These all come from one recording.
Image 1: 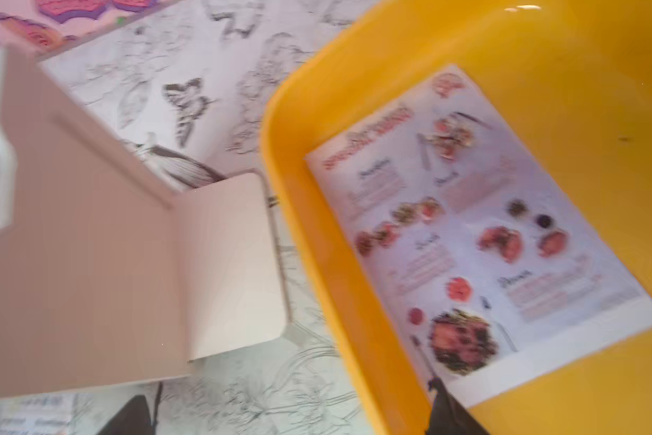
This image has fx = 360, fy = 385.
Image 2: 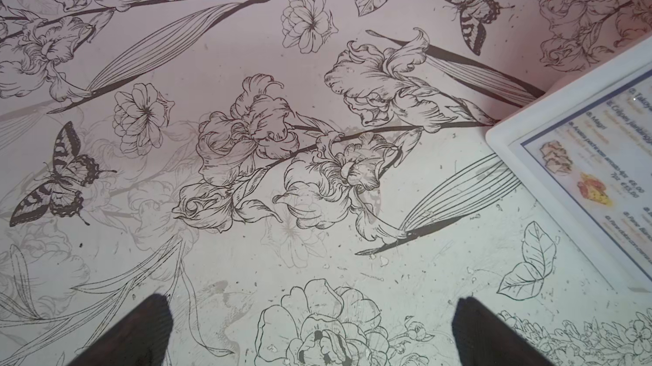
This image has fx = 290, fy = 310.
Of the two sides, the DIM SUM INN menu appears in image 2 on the right.
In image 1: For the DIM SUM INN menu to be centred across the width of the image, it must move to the left.
